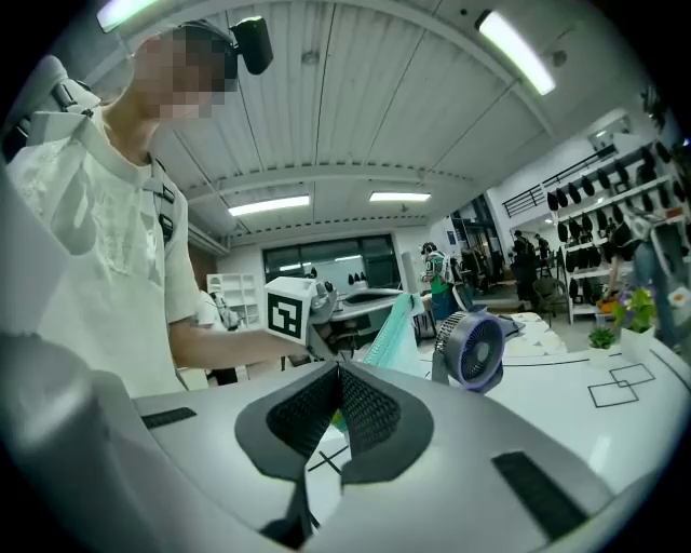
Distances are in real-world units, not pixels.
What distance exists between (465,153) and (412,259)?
95.47 inches

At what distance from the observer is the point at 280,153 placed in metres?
1.65

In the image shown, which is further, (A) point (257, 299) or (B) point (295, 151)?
(A) point (257, 299)

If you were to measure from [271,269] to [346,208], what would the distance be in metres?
2.34

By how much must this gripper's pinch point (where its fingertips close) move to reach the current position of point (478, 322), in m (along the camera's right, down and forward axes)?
(0.258, 0.021, 0.135)

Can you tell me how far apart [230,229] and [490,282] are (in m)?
6.98

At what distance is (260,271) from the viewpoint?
379.1 centimetres

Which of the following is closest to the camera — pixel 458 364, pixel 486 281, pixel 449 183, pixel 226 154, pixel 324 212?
pixel 458 364

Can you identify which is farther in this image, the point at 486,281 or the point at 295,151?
the point at 486,281

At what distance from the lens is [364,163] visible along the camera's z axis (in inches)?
81.72

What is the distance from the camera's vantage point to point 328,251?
13.715ft

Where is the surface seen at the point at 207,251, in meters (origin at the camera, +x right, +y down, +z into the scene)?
(-3.120, -0.725, 3.189)

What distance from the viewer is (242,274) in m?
3.50

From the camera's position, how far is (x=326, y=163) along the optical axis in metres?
1.98

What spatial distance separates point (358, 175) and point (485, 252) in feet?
15.57

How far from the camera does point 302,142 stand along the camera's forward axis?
154.6 centimetres

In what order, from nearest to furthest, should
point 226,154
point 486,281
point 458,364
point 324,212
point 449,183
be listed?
point 458,364, point 226,154, point 449,183, point 324,212, point 486,281

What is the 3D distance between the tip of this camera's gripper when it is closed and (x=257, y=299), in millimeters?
4114

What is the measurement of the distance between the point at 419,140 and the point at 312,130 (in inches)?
55.69

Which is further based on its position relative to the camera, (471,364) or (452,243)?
(452,243)

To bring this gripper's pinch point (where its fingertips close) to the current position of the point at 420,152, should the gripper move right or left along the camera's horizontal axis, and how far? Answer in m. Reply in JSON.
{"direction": "right", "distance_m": 1.177}

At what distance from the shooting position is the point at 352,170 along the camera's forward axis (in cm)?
208.2

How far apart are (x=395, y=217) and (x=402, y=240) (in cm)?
65.5

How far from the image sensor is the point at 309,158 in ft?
6.00

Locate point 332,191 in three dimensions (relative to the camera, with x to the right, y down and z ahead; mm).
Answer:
(-156, -1587, 2658)

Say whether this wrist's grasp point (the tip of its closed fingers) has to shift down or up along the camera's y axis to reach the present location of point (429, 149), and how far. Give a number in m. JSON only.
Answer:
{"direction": "up", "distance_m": 1.976}

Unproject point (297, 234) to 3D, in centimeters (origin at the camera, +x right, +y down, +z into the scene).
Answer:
(-106.2, -115.0, 384.3)
